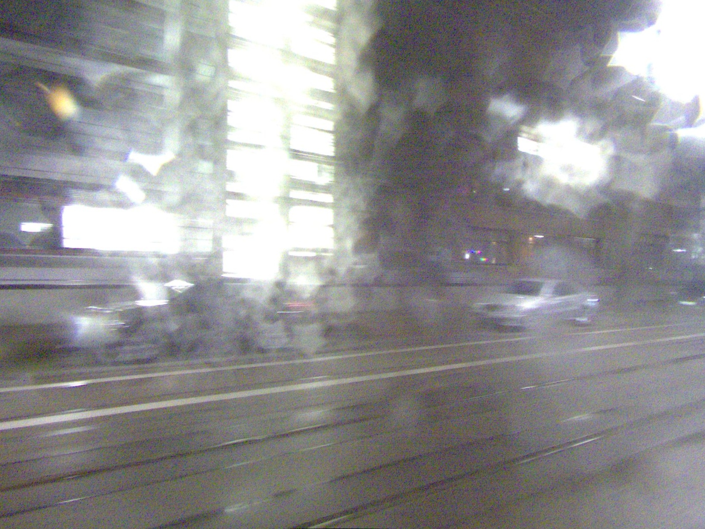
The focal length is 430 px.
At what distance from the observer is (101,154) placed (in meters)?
18.4

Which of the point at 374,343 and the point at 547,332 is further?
the point at 547,332

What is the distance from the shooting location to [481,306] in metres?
12.9

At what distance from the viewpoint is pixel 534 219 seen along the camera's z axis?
34.5m

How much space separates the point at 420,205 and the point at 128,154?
14.6m

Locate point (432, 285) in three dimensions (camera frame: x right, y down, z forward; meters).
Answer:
(3.10, 0.80, 16.86)

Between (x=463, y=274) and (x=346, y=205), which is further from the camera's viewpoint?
(x=463, y=274)

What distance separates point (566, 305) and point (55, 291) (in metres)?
14.4

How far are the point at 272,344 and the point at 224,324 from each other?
114cm

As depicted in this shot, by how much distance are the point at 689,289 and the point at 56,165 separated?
2742cm

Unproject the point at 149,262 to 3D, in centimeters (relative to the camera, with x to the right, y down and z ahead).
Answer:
(-929, -6, 1958)

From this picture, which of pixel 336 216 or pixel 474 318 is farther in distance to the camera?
pixel 336 216

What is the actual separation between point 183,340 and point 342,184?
14.7m

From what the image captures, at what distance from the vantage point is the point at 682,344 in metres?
9.84

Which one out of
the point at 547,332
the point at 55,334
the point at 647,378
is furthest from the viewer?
the point at 547,332

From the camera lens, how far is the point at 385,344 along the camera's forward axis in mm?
9550

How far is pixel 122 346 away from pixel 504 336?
847 cm

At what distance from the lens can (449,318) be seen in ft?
37.1

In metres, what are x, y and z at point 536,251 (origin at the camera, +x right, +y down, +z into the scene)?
(14.78, -1.01, 35.21)

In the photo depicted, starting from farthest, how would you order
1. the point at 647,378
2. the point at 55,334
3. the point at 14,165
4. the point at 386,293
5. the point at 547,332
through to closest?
the point at 14,165
the point at 386,293
the point at 547,332
the point at 55,334
the point at 647,378

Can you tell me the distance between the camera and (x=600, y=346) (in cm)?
938

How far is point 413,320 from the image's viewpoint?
10.9 metres

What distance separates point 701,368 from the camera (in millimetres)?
7405
